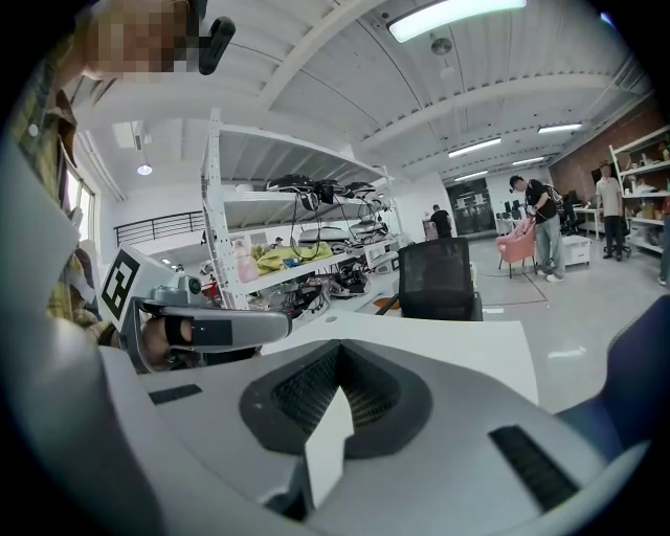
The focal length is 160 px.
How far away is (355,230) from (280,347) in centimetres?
144.4

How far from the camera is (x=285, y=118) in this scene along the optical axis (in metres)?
1.539

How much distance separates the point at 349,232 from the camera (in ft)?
4.382

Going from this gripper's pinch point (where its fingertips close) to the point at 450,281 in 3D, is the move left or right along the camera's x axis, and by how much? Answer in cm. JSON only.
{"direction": "right", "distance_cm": 68.8}

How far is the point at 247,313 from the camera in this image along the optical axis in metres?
0.108

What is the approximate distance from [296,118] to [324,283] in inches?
84.13

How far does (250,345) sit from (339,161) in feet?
5.258

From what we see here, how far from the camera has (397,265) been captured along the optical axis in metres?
1.928

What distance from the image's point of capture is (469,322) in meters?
0.390

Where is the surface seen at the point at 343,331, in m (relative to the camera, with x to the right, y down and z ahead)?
(0.020, 0.273, 0.588)

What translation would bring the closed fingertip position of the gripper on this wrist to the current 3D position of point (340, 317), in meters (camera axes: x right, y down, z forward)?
(0.017, 0.211, 0.611)

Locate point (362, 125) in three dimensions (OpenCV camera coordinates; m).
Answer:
(0.394, -2.246, 2.098)

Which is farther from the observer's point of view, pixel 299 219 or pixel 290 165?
pixel 299 219

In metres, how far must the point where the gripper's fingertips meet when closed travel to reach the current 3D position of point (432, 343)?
0.421

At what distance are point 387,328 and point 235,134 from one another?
1.222 metres

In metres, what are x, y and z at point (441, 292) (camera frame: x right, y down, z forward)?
(0.637, 0.192, 0.872)

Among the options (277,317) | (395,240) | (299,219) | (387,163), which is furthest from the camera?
(387,163)

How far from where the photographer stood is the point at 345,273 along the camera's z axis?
1646mm

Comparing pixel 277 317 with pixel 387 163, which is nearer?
pixel 277 317

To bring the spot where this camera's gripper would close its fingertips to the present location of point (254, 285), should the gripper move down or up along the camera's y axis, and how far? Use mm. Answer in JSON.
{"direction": "down", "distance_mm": 55}

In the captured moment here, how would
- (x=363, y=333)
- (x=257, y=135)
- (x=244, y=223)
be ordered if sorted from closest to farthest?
1. (x=363, y=333)
2. (x=257, y=135)
3. (x=244, y=223)

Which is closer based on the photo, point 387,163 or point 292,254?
point 292,254

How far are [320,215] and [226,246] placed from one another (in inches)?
43.15

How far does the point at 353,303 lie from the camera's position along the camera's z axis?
118.8 cm

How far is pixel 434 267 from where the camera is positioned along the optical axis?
932 millimetres

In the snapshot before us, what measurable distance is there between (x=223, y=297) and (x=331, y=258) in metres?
0.854

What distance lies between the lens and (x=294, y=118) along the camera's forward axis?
160.8 cm
